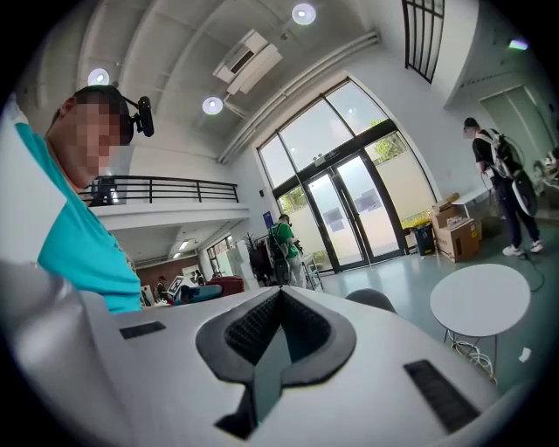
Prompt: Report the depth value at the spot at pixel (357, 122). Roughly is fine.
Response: 2.34m

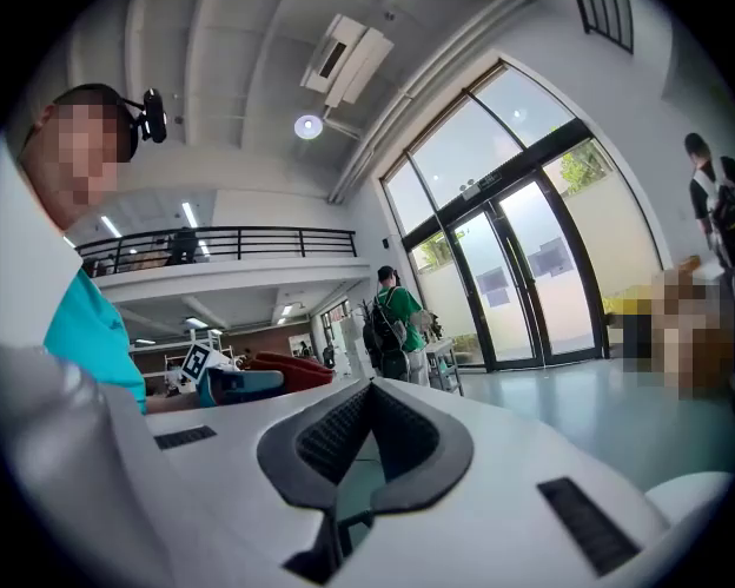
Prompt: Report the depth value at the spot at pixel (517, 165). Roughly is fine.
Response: 1.54m

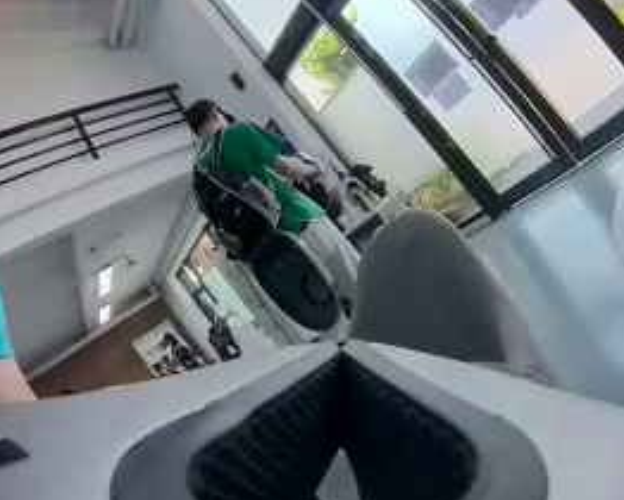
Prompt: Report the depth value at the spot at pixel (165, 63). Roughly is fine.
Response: 4.11m

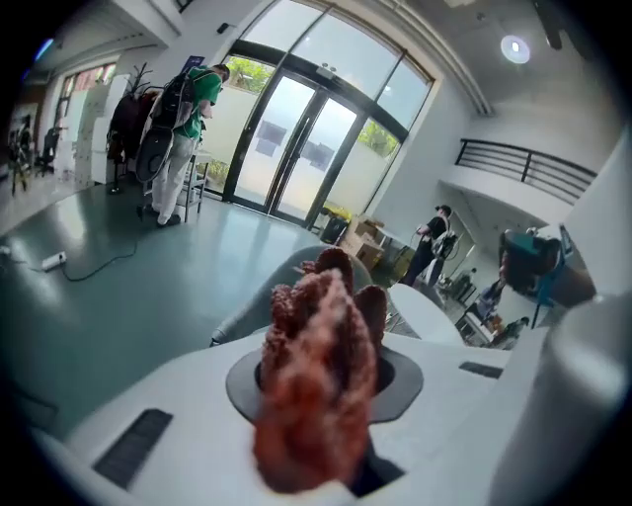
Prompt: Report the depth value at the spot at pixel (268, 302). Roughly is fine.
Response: 0.32m

